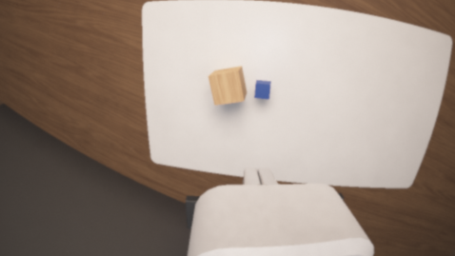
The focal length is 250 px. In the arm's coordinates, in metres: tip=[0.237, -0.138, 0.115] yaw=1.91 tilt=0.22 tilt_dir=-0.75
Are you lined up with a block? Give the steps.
Block: at (263, 89)
Going straight down, the gripper lands at: (265, 95)
Error right in the picture: about -0.004 m
Error up in the picture: about 0.014 m
Picture right, in the arm's axes = (cos(yaw), sin(yaw)) = (cos(1.91), sin(1.91)) = (-0.333, 0.943)
Picture up, in the arm's axes = (-sin(yaw), cos(yaw)) = (-0.943, -0.333)
Move = error right * picture right + error up * picture up = -0.004 * (-0.333, 0.943) + 0.014 * (-0.943, -0.333) = (-0.012, -0.008) m
New position = tip + move = (0.237, -0.138) + (-0.012, -0.008) = (0.225, -0.146) m
Length of the move = sqrt((-0.012)^2 + (-0.008)^2) = 0.014 m
Lined up (within 0.02 m)? 0.014 < 0.02, so yes
